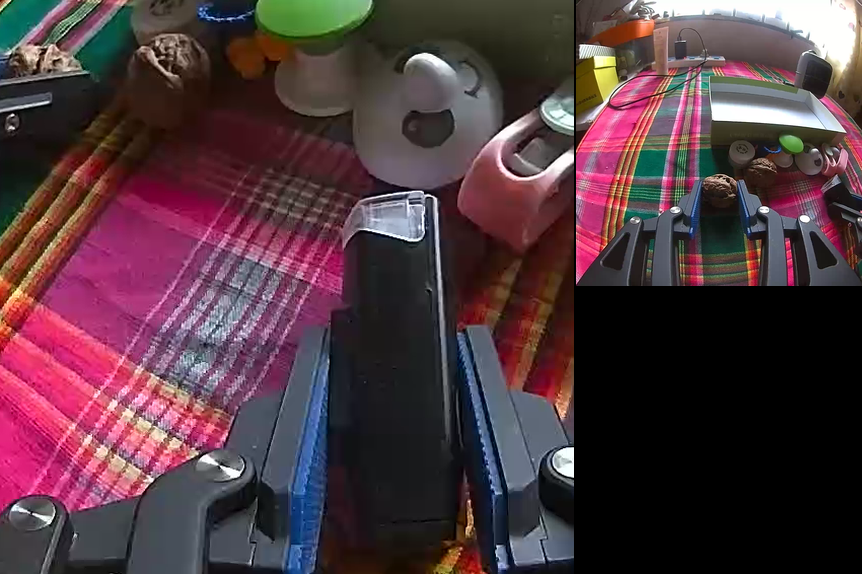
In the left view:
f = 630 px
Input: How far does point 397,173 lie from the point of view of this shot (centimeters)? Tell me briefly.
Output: In camera coordinates, point 397,173 has a depth of 14.9 centimeters.
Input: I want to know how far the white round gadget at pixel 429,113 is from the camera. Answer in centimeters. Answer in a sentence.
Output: The white round gadget at pixel 429,113 has a depth from the camera of 14.3 centimeters.
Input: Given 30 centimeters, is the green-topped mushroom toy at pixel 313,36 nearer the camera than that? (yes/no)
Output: yes
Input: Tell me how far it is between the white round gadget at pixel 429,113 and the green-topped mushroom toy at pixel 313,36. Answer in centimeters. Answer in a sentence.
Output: The white round gadget at pixel 429,113 and the green-topped mushroom toy at pixel 313,36 are 3.6 centimeters apart.
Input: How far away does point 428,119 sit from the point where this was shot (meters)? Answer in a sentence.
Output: From where the picture was taken, point 428,119 is about 0.142 meters away.
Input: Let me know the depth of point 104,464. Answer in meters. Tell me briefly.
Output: Measured from the camera, point 104,464 is 0.133 meters away.
